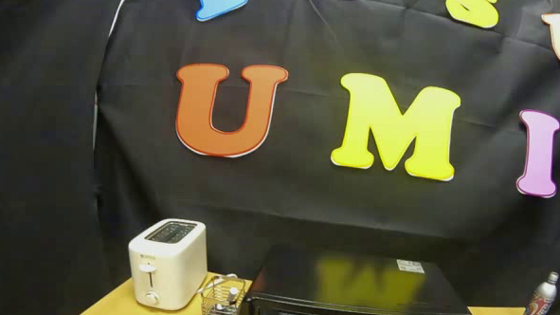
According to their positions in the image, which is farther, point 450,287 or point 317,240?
point 317,240

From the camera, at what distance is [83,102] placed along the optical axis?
2.344 ft

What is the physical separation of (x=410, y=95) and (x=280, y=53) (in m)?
0.365

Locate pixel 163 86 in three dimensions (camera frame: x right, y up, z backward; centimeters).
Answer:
(-32.5, 23.8, -79.1)

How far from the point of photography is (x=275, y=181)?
76.0 cm

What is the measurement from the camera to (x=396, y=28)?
2.465 feet

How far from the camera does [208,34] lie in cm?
80.2

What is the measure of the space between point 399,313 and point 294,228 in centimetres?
45.9

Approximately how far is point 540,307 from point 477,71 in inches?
28.40

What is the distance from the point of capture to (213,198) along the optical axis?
77.3cm

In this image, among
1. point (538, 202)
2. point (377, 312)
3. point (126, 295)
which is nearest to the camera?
point (377, 312)

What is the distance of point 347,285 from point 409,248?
413mm

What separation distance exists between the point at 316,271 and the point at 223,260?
0.429 metres

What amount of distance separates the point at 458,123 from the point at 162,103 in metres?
0.793

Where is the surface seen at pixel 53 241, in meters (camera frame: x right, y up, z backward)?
(-0.619, -0.203, -0.617)

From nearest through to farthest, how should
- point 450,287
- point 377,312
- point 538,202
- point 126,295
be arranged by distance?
point 377,312 < point 450,287 < point 126,295 < point 538,202

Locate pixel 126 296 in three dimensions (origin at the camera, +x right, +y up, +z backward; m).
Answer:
(-0.348, -0.317, -0.533)

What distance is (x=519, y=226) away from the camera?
25.00 inches

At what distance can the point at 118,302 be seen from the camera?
507mm

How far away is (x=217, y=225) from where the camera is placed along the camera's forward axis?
77.1 cm

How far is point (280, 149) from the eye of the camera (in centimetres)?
76.8

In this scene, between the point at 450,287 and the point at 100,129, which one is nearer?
the point at 450,287

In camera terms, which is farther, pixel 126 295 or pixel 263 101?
pixel 263 101
